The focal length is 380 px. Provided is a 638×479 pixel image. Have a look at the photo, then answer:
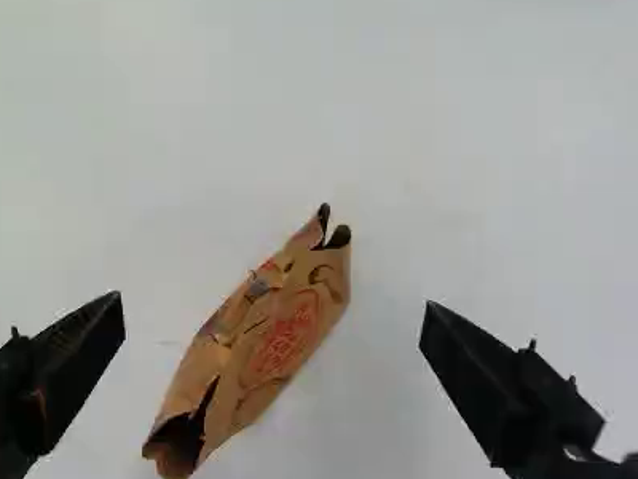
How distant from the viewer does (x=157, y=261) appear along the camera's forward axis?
29.61 inches

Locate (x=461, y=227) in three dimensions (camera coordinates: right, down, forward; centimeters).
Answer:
(30.0, -2.8, 85.9)

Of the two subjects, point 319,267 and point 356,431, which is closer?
point 319,267

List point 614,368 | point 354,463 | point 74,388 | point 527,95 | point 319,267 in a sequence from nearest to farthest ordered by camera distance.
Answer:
point 74,388 < point 319,267 < point 354,463 < point 614,368 < point 527,95

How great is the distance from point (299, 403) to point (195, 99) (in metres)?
0.690

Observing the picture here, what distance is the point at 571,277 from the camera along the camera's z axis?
0.864 m

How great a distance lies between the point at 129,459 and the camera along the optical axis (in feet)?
2.172

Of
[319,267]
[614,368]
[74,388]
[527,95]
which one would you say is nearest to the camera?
[74,388]

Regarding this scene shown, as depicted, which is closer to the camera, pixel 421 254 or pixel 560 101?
pixel 421 254

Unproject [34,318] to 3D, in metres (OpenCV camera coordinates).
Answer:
(-0.559, 0.156, 0.693)

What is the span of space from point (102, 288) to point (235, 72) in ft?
1.882

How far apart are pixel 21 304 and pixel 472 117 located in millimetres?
1060

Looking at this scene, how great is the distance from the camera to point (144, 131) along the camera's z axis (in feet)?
2.677

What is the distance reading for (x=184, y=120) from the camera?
2.740ft

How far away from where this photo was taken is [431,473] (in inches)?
28.79

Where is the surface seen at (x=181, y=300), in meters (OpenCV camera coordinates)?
(-0.276, 0.122, 0.740)

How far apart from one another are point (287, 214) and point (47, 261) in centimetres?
50.6

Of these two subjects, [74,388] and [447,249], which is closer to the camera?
[74,388]

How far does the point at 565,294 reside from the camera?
85.2 centimetres

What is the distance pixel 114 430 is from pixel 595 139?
3.953ft

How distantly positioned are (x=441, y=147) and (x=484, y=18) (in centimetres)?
40.8

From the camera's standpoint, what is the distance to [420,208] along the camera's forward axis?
0.857 m

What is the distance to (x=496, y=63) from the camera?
0.984 m
